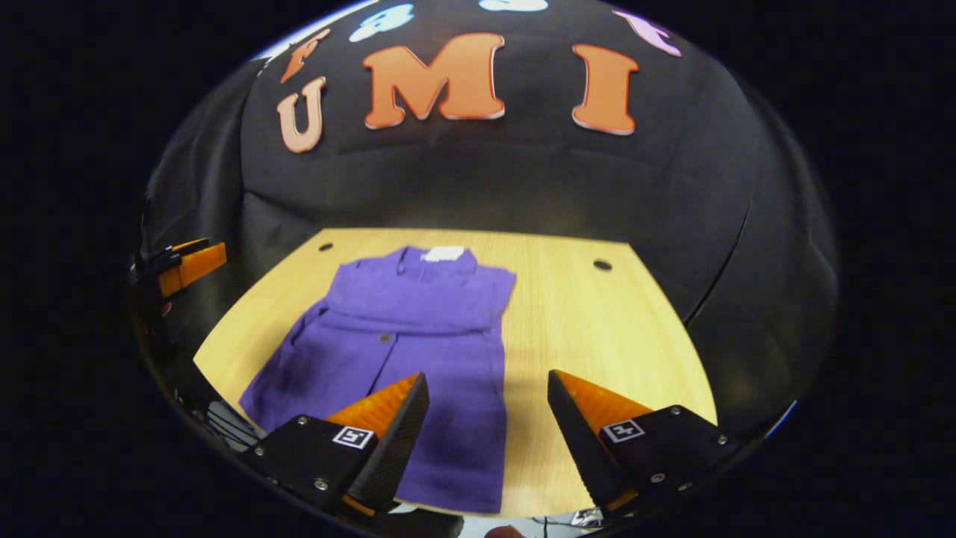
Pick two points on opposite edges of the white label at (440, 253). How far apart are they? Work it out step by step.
Physical span ~ 10.6 cm
Opposite edges: (422, 254), (462, 252)
Apparent span = sqrt((462 - 422)**2 + (254 - 252)**2) = 40 px
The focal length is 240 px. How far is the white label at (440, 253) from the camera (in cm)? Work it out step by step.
Distance from the camera = focal length * physical span / apparent span = 240 * 10.6 / 40 = 63.6 cm
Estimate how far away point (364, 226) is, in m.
0.771
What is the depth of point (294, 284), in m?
0.509
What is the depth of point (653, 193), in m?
0.502
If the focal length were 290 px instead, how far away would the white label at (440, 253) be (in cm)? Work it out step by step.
Distance from the camera = focal length * physical span / apparent span = 290 * 10.6 / 40 = 76.8 cm
